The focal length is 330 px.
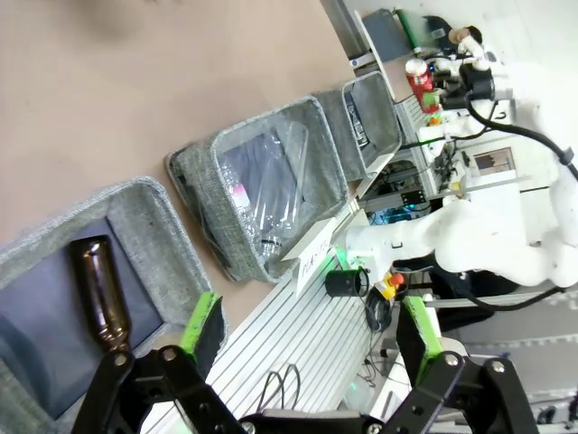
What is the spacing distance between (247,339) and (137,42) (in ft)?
2.012

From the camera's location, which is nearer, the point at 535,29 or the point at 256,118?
the point at 256,118

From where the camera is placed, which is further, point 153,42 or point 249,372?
point 249,372

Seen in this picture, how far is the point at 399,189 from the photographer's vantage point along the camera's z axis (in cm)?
224.5

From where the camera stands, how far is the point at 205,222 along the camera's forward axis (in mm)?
447

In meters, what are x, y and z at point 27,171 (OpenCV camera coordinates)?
(-0.307, -0.059, 0.295)

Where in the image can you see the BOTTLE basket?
[54, 236]

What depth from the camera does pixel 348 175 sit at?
2.402 feet

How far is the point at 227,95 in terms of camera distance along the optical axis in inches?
21.43

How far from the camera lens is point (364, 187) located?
79.1 cm

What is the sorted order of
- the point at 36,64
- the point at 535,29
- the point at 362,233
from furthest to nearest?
1. the point at 535,29
2. the point at 362,233
3. the point at 36,64

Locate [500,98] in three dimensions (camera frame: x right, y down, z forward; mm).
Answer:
(485, -283, 603)

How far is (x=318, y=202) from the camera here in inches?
25.70

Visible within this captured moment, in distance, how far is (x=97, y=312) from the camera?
12.53 inches

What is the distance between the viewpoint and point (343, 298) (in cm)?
98.5

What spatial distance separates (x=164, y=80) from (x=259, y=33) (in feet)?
0.960

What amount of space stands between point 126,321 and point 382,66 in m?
1.724

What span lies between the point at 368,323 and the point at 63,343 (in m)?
0.967
